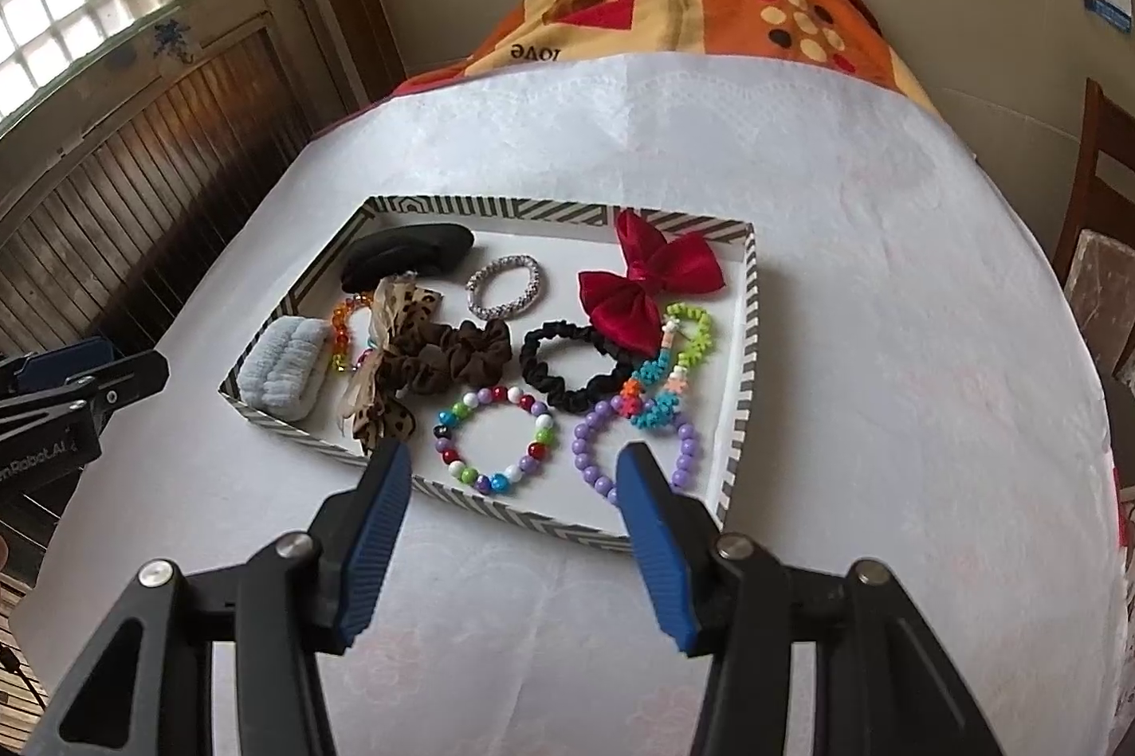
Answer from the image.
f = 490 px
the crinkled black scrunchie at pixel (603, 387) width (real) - 67 mm
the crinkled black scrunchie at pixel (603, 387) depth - 277 mm
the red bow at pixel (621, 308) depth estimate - 299 mm
